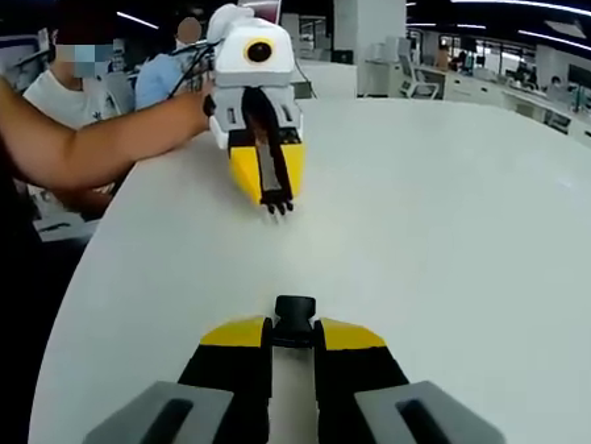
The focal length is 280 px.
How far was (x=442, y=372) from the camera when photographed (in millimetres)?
103

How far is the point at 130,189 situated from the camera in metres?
0.263

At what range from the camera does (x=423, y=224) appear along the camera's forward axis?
0.656 feet

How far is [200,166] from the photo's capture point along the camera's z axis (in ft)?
0.993

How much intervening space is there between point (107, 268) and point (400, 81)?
12.697 ft

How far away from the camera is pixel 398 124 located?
43.7cm

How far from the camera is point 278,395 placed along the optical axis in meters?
0.102

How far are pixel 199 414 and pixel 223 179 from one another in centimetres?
24.4

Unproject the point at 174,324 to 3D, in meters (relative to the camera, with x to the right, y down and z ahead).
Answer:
(-0.064, 0.056, 0.131)

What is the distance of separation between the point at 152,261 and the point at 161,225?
0.144 feet

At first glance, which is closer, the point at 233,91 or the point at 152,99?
the point at 233,91

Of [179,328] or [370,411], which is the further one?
[179,328]

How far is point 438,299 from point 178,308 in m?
0.147

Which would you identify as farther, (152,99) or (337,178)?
(152,99)

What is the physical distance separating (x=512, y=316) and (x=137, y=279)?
23.3cm

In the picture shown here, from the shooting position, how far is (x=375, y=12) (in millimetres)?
3619

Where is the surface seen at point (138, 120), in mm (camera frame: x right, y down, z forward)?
(-207, -130, 307)

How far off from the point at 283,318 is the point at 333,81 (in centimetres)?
212.7

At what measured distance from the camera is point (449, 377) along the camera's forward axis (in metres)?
0.100

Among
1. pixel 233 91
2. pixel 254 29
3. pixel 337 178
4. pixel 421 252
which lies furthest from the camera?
pixel 337 178

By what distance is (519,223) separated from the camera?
0.627 ft

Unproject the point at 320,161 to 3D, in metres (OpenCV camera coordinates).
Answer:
(0.028, -0.067, 0.302)

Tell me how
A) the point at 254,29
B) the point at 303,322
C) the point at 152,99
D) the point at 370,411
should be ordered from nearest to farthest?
the point at 370,411
the point at 303,322
the point at 254,29
the point at 152,99
